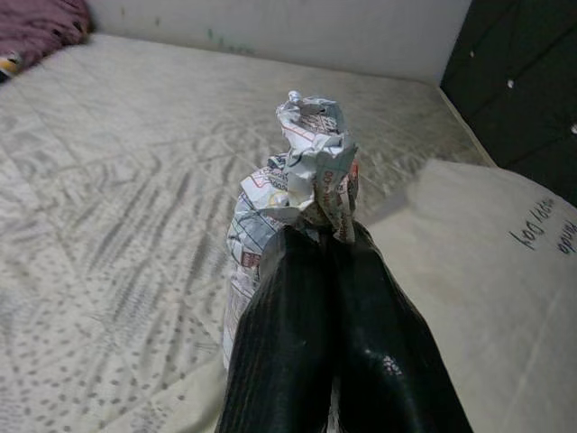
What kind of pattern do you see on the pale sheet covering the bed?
The sheet has a pattern of small dark spots.
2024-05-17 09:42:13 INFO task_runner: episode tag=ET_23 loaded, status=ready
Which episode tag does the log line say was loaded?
ET_23
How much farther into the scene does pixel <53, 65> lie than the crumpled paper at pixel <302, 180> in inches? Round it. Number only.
37
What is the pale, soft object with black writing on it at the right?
A pillow
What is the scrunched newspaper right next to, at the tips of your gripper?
The scrunched newspaper is next to the two black fingers of your gripper.
